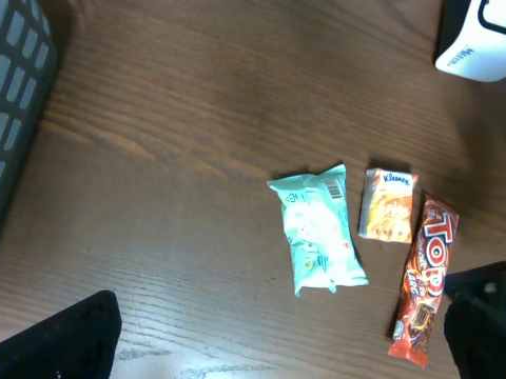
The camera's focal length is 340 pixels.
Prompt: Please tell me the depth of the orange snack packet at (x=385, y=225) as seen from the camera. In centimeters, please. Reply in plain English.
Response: Judging by eye, the orange snack packet at (x=385, y=225) is 34.8 cm from the camera.

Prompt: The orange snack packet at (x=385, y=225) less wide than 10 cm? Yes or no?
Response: yes

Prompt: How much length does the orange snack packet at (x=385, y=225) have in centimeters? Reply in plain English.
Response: The overall length of the orange snack packet at (x=385, y=225) works out to 7.0 cm.

